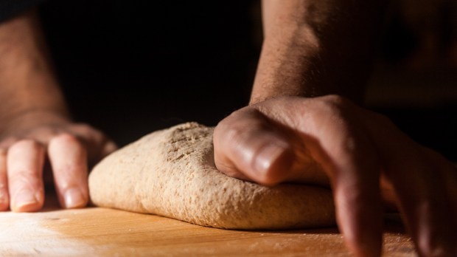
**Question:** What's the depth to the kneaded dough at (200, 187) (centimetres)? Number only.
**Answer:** 65.7

